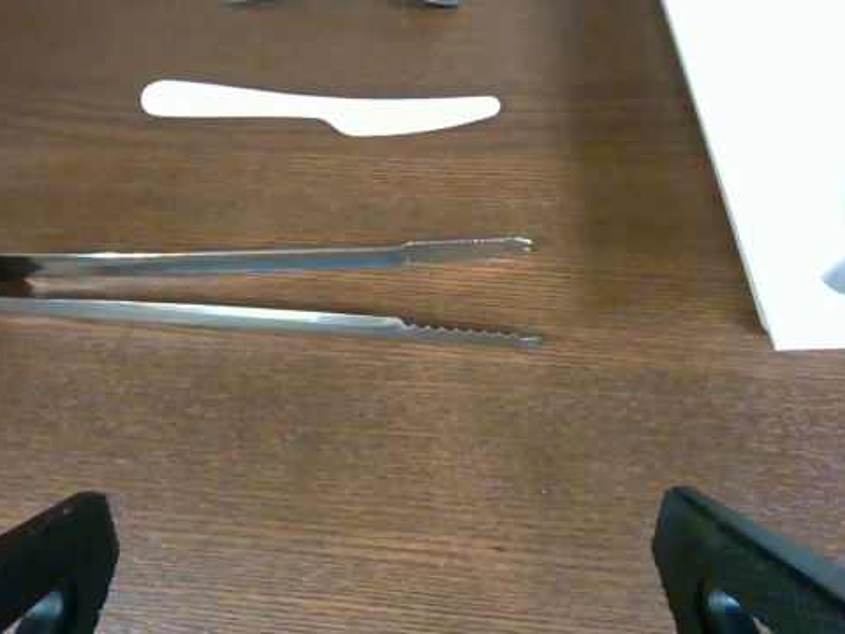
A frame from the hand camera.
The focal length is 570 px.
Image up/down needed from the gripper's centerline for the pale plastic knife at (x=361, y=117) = up
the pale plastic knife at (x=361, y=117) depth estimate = 10.5 in
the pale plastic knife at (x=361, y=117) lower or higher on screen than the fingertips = higher
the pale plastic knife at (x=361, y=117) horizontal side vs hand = left
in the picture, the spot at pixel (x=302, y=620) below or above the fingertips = below
